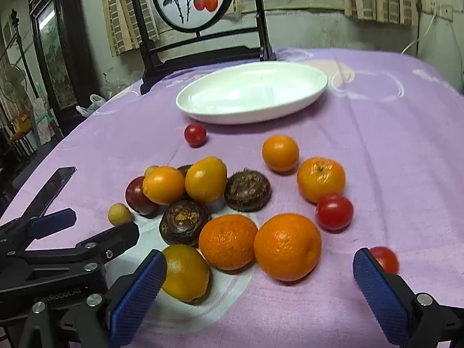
- Which way in the image should the dark brown round fruit near column 247, row 191 be dragged so it ends up nearer the small red tomato near column 333, row 210, right or left?
= right
- Is it wrong to say the dark brown round fruit near column 247, row 191 isn't to the right of the small red tomato near column 333, row 210?
= no
